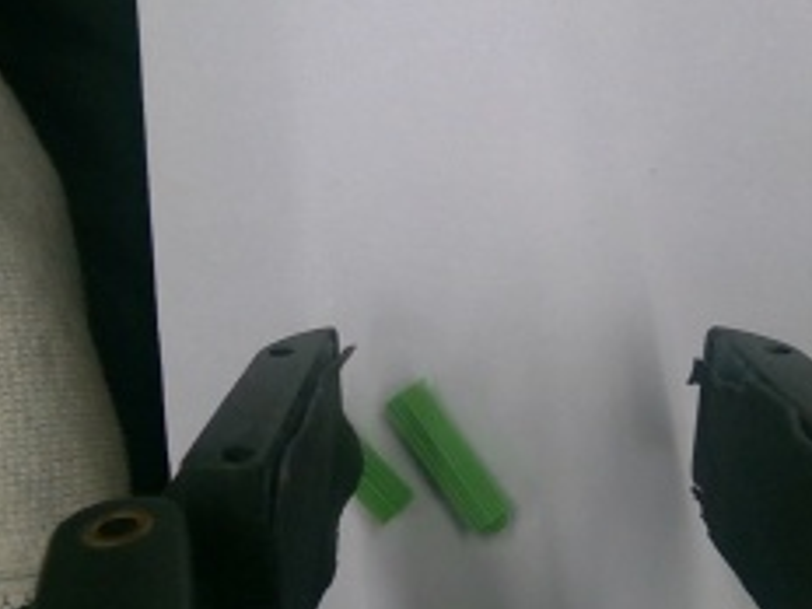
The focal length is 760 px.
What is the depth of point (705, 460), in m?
0.096
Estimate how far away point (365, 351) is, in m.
0.123
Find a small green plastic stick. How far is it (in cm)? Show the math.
Pixel: (421, 421)
Opposite edges: (401, 392), (497, 530)
Size in the image = √((497 - 401)² + (530 - 392)²) = 168 px
Actual size ≈ 2.5 cm
Depth = focal length · actual size / size in the image = 760 · 2.5 / 168 = 11.3 cm
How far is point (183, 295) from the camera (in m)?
0.127
